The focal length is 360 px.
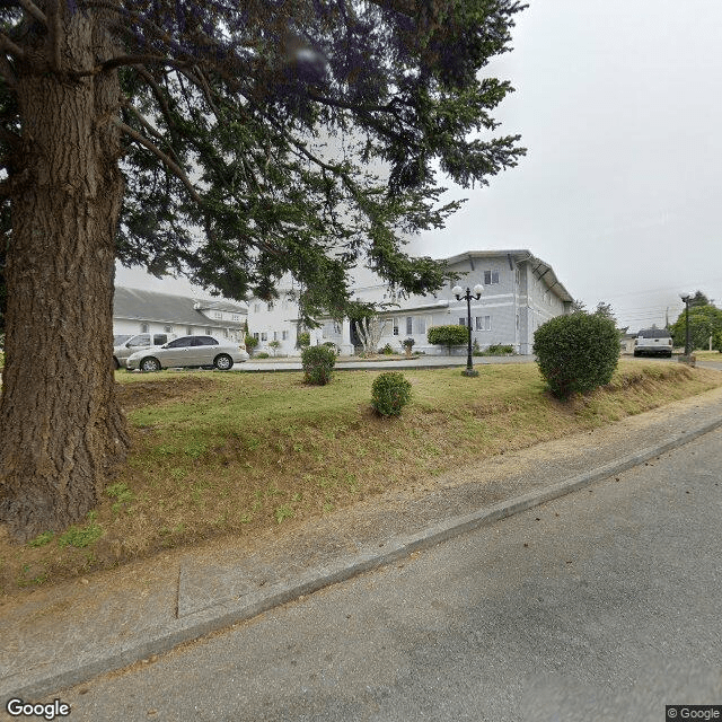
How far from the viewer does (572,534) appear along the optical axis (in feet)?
12.0

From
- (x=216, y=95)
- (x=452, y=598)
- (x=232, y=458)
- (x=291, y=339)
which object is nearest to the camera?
(x=452, y=598)

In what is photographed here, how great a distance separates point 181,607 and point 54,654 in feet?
2.35

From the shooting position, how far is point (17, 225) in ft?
11.8

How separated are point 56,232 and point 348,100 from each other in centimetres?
419

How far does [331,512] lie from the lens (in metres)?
4.13

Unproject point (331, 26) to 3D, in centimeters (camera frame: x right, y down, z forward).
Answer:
(-36, -400, 436)

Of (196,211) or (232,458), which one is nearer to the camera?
(232,458)

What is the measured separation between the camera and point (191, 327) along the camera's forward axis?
1555 inches

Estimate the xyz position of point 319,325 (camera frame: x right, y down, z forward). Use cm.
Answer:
(-68, -58, 600)

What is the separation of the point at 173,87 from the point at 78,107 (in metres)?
3.66

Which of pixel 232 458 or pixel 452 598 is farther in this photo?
pixel 232 458

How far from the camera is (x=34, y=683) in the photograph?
209cm

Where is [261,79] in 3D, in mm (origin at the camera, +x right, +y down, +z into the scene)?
(-1351, -3809, 4934)

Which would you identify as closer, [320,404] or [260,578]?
[260,578]

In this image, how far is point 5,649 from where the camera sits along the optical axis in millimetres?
2344

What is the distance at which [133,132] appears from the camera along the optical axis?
166 inches

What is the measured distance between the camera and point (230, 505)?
3971 millimetres

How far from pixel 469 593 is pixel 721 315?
61.3 meters

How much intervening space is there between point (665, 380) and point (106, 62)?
50.4ft

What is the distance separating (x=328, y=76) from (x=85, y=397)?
16.9ft

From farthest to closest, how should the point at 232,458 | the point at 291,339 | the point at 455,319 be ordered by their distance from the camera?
the point at 291,339 > the point at 455,319 > the point at 232,458

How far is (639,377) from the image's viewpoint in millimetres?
10781
